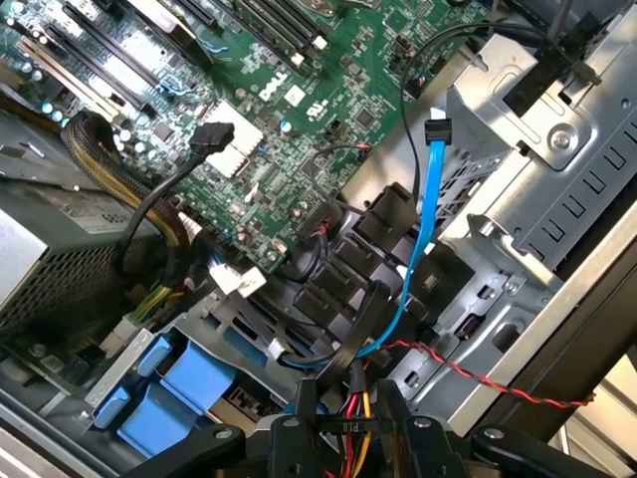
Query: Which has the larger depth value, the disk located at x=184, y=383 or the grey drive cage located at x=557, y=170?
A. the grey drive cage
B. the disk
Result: A.
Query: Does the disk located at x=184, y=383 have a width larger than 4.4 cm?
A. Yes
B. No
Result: B.
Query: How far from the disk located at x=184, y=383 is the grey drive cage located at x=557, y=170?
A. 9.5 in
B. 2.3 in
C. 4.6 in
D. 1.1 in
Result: A.
